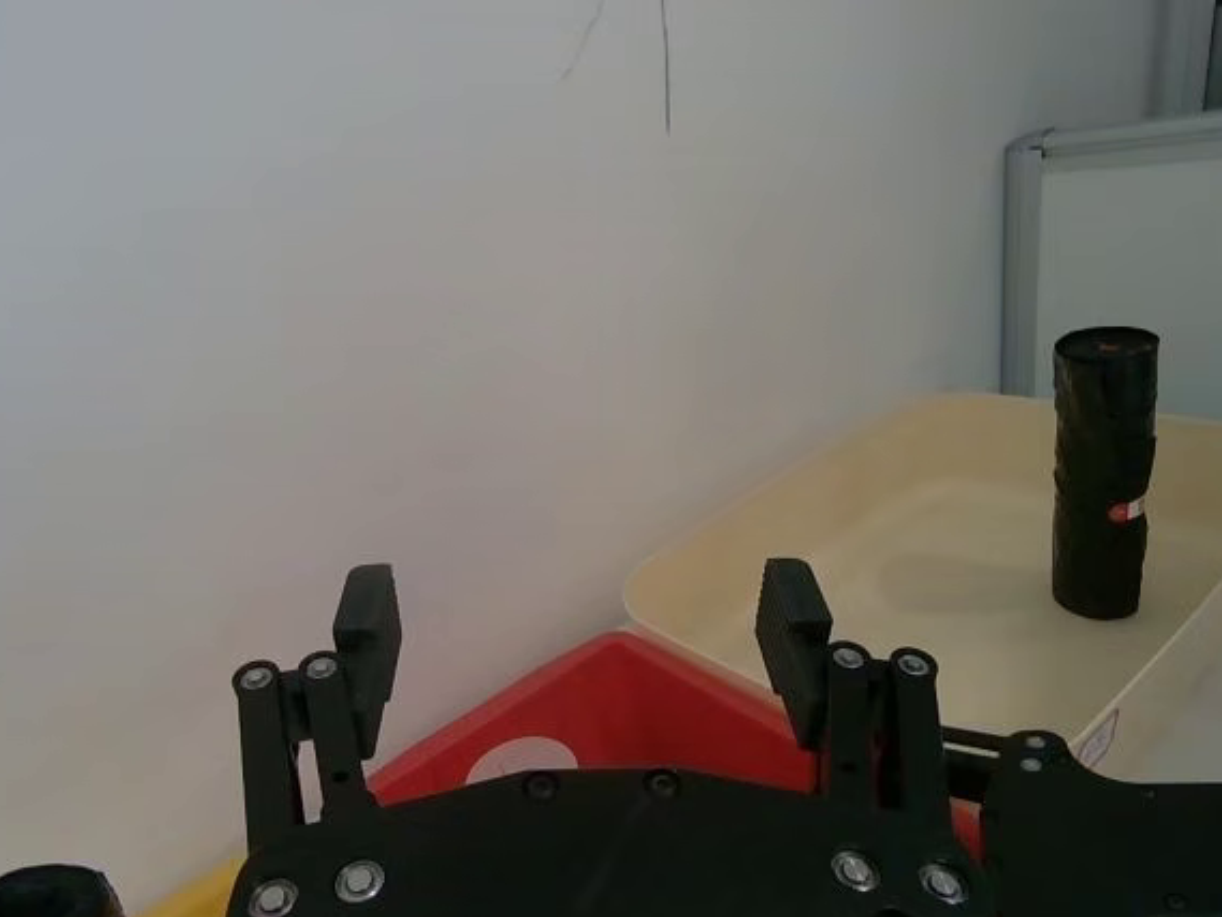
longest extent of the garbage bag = 0.163 meters
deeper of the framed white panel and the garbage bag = The framed white panel
